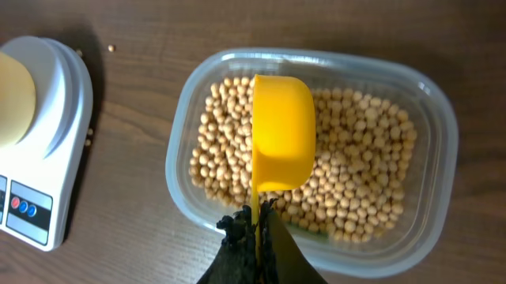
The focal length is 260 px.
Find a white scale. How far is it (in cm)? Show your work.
Position in the image: (39, 162)
Edge pixels: (46, 39), (46, 250)
Apparent size = 250 − 39 = 211 px
Real size ≈ 22.3 cm
Depth = focal length × real size ÷ apparent size = 260 × 22.3 ÷ 211 = 27.5 cm
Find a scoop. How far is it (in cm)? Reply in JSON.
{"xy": [283, 106], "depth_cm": 10.9}
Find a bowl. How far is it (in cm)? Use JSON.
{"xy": [376, 259], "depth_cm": 13.2}
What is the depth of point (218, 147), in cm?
18.1
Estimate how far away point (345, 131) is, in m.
0.163
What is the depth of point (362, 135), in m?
0.160
